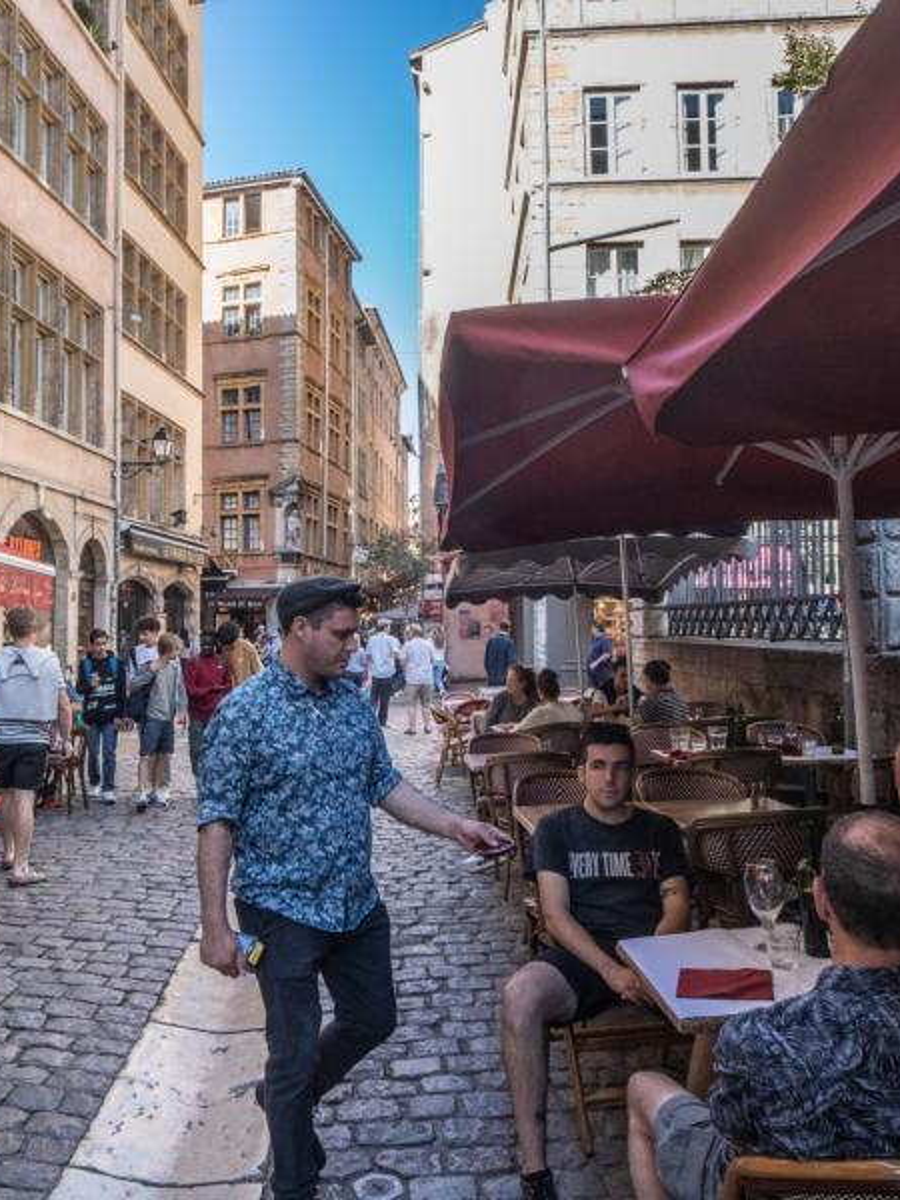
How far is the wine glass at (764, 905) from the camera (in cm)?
293.6
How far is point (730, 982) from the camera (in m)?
2.670
